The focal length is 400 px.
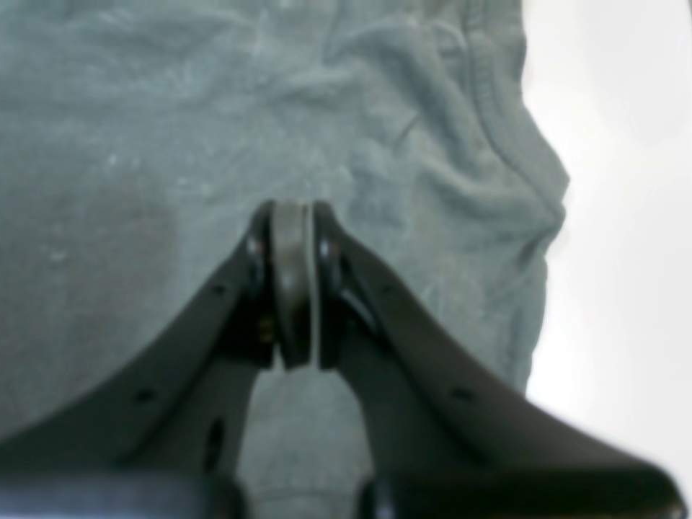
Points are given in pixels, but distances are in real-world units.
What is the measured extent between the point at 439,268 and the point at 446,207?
1.16 inches

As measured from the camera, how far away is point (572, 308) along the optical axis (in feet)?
0.689

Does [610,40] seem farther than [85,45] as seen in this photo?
Yes

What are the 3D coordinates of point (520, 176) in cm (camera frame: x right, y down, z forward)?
(8.7, -4.2, 20.9)

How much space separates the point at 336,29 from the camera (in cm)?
18.7

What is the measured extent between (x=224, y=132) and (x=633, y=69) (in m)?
0.235

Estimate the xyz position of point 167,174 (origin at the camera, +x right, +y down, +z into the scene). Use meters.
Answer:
(-0.076, -0.036, 0.161)

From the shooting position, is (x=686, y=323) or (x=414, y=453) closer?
(x=414, y=453)

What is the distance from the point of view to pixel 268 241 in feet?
0.310

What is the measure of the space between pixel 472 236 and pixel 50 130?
7.55 inches

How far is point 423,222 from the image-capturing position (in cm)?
19.0

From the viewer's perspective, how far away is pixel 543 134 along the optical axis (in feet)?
0.714

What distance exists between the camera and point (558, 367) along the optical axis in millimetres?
204

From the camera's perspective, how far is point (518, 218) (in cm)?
20.6

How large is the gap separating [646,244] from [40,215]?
29.4cm

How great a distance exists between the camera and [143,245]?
0.155 meters

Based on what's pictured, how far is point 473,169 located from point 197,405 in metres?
0.178

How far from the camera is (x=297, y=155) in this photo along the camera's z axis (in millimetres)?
177

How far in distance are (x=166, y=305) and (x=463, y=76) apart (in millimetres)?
181

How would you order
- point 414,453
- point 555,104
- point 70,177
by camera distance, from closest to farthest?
point 414,453 → point 70,177 → point 555,104

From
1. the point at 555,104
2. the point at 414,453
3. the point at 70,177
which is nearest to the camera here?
the point at 414,453

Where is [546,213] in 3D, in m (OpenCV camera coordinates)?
(0.101, -0.024, 0.211)
